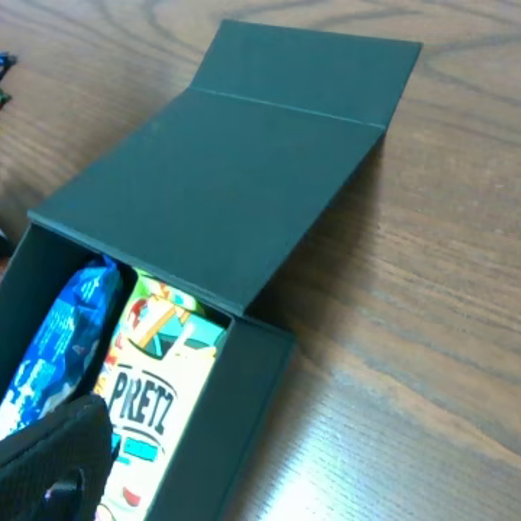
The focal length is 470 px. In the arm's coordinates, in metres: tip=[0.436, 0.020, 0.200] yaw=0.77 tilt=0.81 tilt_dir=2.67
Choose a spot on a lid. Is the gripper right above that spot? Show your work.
Lid: at (197, 203)
Where the gripper would land: (441, 423)
Offset right in the image ≈ -0.147 m
Offset up in the image ≈ 0.141 m
Image right, in the arm's axes = (cos(yaw), sin(yaw)) = (cos(0.77), sin(0.77)) = (0.718, 0.696)
Image up, in the arm's axes = (-sin(yaw), cos(yaw)) = (-0.696, 0.718)
Move = offset right × image right + offset up × image up = -0.147 × (0.718, 0.696) + 0.141 × (-0.696, 0.718) = (-0.204, -0.001) m
Target = tip + move = (0.436, 0.020) + (-0.204, -0.001) = (0.232, 0.019) m
Distance to move = √((-0.204)² + (-0.001)²) = 0.204 m
Lined up (within 0.02 m)? 0.204 ≥ 0.02, so no
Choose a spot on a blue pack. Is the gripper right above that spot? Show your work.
Blue pack: at (62, 346)
Where the gripper would land: (441, 423)
Offset right in the image ≈ -0.267 m
Offset up in the image ≈ 0.051 m
Image right, in the arm's axes = (cos(yaw), sin(yaw)) = (cos(0.77), sin(0.77)) = (0.718, 0.696)
Image up, in the arm's axes = (-sin(yaw), cos(yaw)) = (-0.696, 0.718)
Move = offset right × image right + offset up × image up = -0.267 × (0.718, 0.696) + 0.051 × (-0.696, 0.718) = (-0.227, -0.149) m
Target = tip + move = (0.436, 0.020) + (-0.227, -0.149) = (0.209, -0.129) m
Distance to move = √((-0.227)² + (-0.149)²) = 0.272 m
Lined up (within 0.02 m)? 0.272 ≥ 0.02, so no
